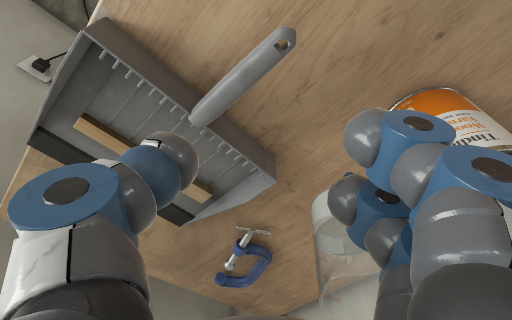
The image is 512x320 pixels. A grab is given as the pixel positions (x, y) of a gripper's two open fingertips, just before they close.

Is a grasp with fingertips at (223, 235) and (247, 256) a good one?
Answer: Yes

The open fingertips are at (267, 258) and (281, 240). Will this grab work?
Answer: No

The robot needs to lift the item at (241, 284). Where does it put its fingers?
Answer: [[226, 252], [273, 260]]

